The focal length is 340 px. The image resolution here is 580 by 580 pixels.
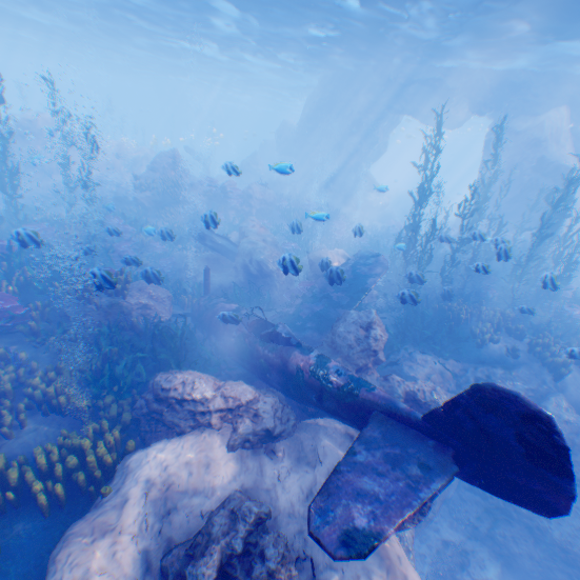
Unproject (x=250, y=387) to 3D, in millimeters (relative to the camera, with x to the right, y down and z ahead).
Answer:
(-855, 2136, 7386)

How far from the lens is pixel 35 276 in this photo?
10.9m

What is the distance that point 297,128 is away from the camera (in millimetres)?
35556

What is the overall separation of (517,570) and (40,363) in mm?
15992

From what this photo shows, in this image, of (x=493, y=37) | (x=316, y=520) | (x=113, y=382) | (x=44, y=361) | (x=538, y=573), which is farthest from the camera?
(x=493, y=37)

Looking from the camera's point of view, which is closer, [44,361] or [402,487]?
[402,487]

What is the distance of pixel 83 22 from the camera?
1111 inches

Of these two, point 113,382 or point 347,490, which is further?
point 113,382

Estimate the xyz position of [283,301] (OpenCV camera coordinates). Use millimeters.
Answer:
(-244, 511, 14779)

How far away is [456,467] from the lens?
480 cm

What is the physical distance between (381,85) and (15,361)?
29.9 m

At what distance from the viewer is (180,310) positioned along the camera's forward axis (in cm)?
1303

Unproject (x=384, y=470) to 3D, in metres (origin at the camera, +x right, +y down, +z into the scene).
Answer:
(1.39, 2.62, 4.83)

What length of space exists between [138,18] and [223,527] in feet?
103

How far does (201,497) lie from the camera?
5602 millimetres

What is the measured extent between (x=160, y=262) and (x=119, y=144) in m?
17.2

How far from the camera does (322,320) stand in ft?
36.8

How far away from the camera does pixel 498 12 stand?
564 inches

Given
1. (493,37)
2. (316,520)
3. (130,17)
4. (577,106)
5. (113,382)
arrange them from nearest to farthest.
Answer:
(316,520), (113,382), (493,37), (577,106), (130,17)

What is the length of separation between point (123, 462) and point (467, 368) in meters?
10.5

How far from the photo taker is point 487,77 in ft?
72.7

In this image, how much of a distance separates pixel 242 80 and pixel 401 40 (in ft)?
96.2
